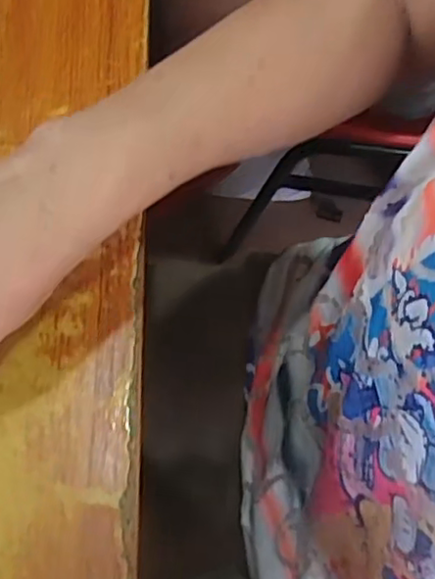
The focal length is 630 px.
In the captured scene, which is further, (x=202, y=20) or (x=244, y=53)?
(x=202, y=20)

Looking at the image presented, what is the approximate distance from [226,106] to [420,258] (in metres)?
0.102

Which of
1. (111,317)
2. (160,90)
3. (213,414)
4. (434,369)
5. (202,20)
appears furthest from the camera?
(202,20)

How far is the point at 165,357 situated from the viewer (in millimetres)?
486

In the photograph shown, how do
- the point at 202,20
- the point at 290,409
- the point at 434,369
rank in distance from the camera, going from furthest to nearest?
the point at 202,20 → the point at 290,409 → the point at 434,369

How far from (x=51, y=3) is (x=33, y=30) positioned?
2.7 cm

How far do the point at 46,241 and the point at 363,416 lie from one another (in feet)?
0.475

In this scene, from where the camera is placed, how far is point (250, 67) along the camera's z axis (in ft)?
0.911

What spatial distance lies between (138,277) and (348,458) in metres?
0.123

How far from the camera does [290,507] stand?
0.364 metres

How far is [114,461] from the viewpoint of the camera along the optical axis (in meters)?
0.269

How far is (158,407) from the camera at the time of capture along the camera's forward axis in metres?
0.484

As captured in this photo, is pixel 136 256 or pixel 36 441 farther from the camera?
pixel 136 256

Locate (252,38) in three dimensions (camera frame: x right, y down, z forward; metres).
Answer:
(0.017, -0.118, 0.287)

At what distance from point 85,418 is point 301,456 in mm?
124

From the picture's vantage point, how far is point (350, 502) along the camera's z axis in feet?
0.931

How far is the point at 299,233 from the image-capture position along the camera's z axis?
107.0 cm

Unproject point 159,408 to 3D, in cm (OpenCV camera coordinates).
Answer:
(-4.4, 8.6, 48.4)

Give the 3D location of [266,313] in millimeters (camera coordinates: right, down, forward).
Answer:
(35, 15, 460)

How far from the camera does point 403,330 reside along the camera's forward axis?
23.7cm

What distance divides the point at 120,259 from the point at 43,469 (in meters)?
0.102

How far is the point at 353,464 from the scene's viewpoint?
277 millimetres

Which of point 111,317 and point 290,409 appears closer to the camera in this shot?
point 111,317
